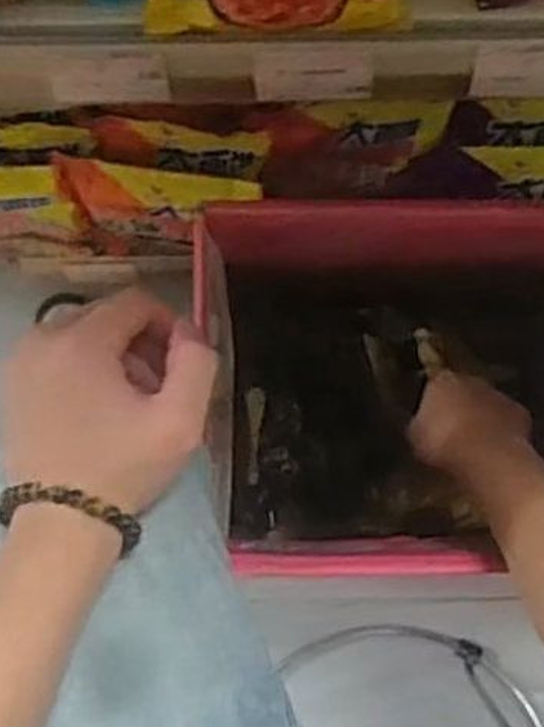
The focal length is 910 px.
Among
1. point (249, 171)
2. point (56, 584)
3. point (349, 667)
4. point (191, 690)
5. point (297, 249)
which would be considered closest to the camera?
point (56, 584)

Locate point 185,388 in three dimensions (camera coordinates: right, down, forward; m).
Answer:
(-0.038, 0.011, 0.405)

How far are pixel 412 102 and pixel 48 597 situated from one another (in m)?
0.516

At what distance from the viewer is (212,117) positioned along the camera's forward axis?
2.355ft

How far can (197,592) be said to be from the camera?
0.453 m

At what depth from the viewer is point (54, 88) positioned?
0.552 m

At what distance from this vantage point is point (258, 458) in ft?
2.536

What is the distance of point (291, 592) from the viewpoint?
37.15 inches

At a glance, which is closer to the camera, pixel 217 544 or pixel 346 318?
pixel 217 544

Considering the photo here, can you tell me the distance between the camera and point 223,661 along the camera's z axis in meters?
0.457

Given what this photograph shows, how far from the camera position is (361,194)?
805 millimetres

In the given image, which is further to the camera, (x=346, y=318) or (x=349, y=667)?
(x=349, y=667)

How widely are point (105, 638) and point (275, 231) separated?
338 mm

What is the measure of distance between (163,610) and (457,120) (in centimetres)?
48.6

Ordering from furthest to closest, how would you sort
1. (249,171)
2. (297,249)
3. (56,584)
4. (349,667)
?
(349,667)
(249,171)
(297,249)
(56,584)

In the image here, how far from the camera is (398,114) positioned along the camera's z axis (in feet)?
2.417

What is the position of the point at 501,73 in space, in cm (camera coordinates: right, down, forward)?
(13.7, -17.4, 53.5)

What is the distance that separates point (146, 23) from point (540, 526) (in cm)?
35.1

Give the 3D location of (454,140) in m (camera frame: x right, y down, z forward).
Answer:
(0.153, -0.187, 0.753)

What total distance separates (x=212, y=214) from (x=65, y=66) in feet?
0.534

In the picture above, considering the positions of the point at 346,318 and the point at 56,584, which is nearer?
the point at 56,584

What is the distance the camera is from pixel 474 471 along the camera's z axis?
22.77 inches

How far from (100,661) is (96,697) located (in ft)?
0.051
